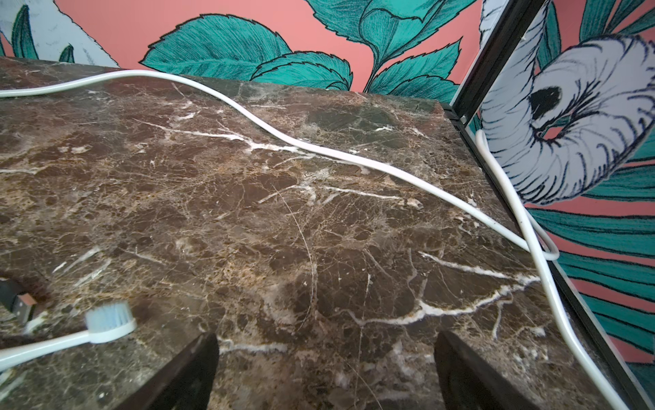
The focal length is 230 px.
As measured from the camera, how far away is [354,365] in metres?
0.150

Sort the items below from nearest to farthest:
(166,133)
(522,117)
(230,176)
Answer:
(230,176) < (166,133) < (522,117)

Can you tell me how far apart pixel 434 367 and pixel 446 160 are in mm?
223

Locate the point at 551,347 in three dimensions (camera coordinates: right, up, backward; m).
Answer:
(0.170, -0.095, -0.171)

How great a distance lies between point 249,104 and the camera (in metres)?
0.310

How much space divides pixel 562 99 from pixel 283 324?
0.410 metres

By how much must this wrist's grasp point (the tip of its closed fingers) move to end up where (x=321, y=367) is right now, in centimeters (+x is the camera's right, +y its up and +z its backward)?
(-0.2, -4.3, -5.3)

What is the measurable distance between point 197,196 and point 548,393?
303 millimetres

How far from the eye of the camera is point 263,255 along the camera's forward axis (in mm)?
188

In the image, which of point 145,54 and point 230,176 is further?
point 145,54

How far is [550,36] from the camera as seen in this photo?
0.976ft

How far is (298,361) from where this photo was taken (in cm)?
14.8

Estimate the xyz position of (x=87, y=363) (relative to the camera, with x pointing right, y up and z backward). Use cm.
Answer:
(-14.1, -8.4, -13.6)

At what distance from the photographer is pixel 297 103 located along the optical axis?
1.072 ft

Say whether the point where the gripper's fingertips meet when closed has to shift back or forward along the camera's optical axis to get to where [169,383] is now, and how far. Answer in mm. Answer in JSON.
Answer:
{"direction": "back", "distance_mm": 29}

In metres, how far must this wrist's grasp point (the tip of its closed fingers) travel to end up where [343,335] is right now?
0.073

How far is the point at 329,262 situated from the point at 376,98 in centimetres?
28.0

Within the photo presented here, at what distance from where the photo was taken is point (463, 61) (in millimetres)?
373

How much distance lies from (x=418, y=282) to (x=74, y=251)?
0.880 ft

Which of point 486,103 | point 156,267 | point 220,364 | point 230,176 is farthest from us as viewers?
point 486,103

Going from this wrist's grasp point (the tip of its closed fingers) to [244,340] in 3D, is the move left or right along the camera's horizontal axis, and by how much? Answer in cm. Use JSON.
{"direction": "left", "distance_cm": 5.4}

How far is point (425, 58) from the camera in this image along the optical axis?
36.7cm

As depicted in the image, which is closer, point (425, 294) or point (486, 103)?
point (425, 294)

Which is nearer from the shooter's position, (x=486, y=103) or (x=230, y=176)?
(x=230, y=176)

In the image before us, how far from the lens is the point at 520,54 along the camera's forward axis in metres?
0.331

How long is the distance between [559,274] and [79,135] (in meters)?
0.502

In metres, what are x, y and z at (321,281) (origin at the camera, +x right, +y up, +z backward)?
(-0.002, -0.052, -0.181)
